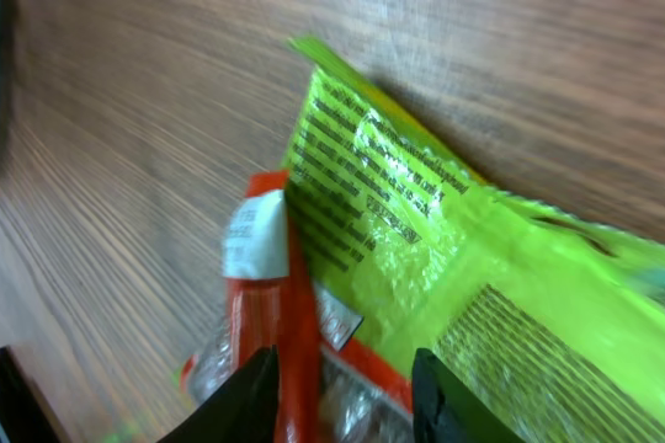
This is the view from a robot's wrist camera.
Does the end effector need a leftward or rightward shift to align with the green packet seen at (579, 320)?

right

